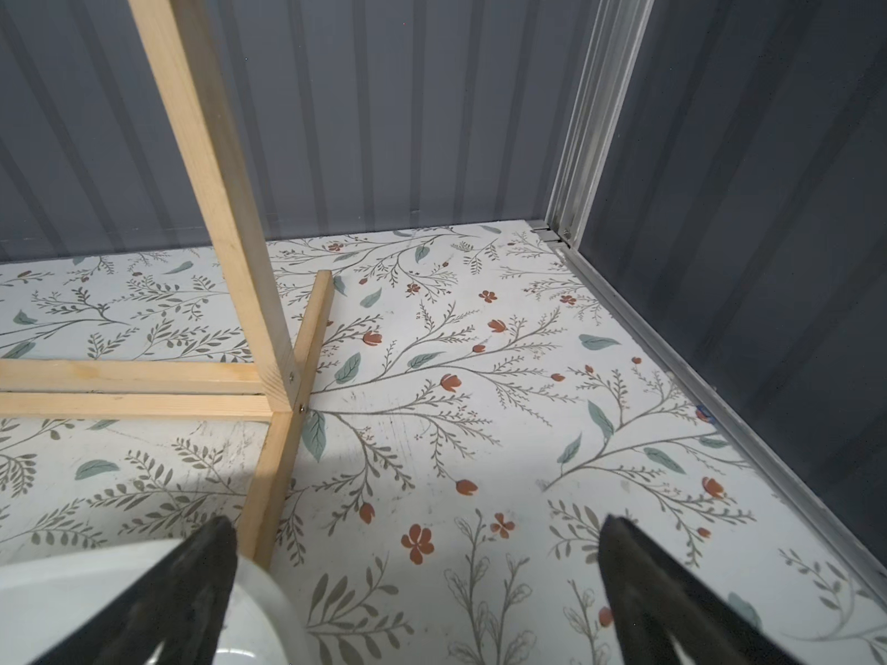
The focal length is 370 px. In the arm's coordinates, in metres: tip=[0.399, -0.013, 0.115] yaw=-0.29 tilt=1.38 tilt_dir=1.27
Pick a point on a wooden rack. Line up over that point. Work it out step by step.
Wooden rack: pixel (45, 389)
Going straight down, the gripper lands at: (414, 663)
Error right in the picture ≈ -0.217 m
Error up in the picture ≈ 0.103 m
Picture right, in the arm's axes = (cos(yaw), sin(yaw)) = (cos(-0.29), sin(-0.29)) = (0.958, -0.286)
Picture up, in the arm's axes = (-sin(yaw), cos(yaw)) = (0.286, 0.958)
Move = error right · picture right + error up · picture up = -0.217 · (0.958, -0.286) + 0.103 · (0.286, 0.958) = (-0.178, 0.161) m
Goal = tip + move = (0.399, -0.013) + (-0.178, 0.161) = (0.221, 0.148) m
Length of the move = √((-0.178)² + 0.161²) = 0.240 m
Lined up before moving (within 0.02 m)? 0.240 ≥ 0.02, so no
